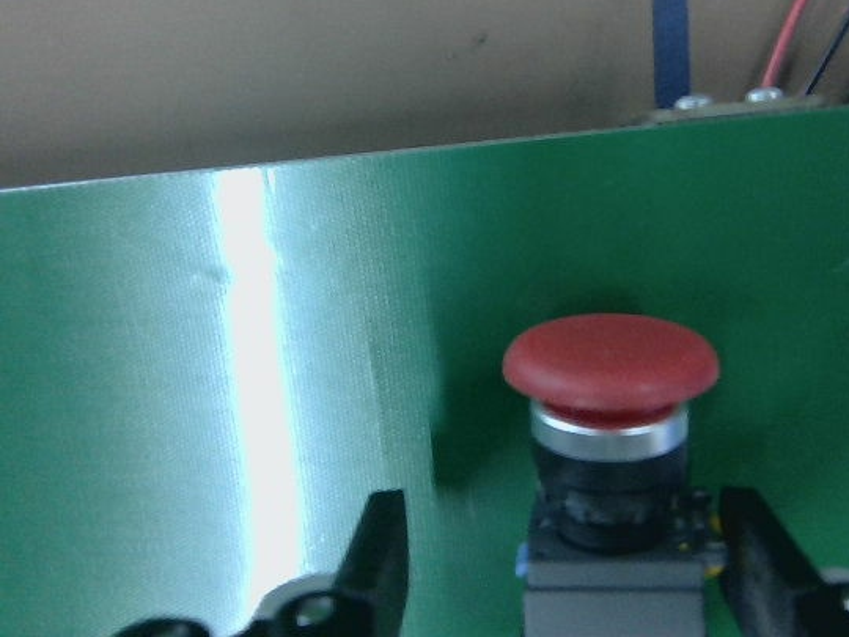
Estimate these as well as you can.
Check the length of the red-capped button. (Unit: m) Tell me briefly. -> Roughly 0.040 metres at its longest.
